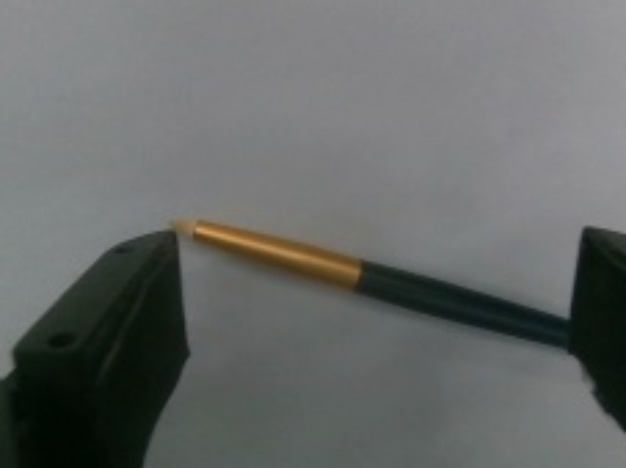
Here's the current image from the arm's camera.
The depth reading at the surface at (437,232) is 14 cm.
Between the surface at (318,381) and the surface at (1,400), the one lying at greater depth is the surface at (318,381).
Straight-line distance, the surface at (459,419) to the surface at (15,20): 13 cm.
